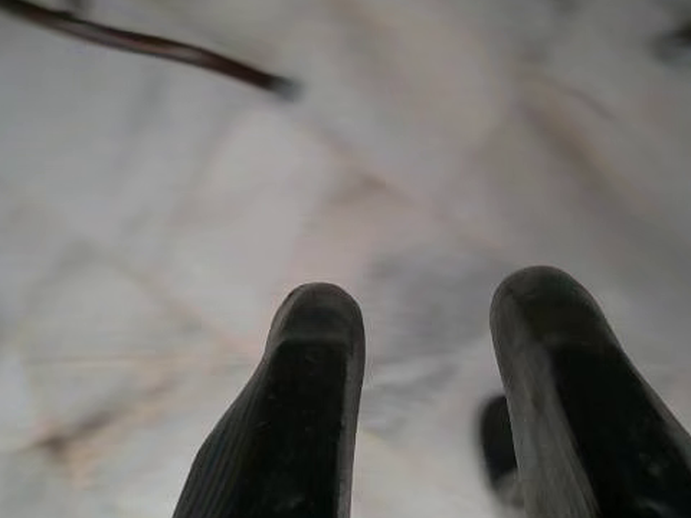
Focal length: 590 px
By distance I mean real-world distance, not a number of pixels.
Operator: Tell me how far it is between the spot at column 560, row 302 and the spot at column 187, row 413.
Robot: 0.646m
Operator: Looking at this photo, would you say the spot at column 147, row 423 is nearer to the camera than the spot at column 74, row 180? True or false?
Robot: true
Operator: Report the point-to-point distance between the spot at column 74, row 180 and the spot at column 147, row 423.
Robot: 0.346m
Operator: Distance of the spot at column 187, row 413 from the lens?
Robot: 0.672m
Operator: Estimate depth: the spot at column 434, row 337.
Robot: 0.636m
